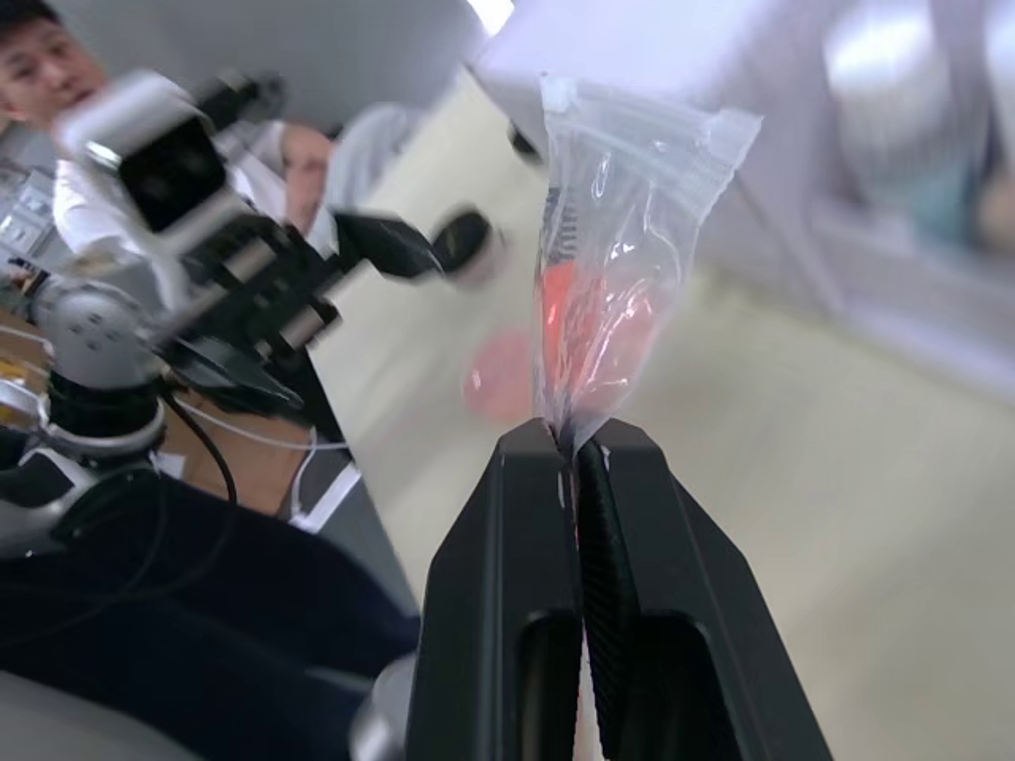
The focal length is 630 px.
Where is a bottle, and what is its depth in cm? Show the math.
Location: (914, 141)
Edges: (842, 138), (985, 108)
Apparent size = √((985 - 842)² + (138 - 108)²) = 146 px
Actual size ≈ 3.6 cm
Depth = focal length · actual size / apparent size = 630 · 3.6 / 146 = 15.5 cm
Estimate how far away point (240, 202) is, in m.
0.261
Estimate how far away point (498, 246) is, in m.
0.426
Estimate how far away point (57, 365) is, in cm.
34.2
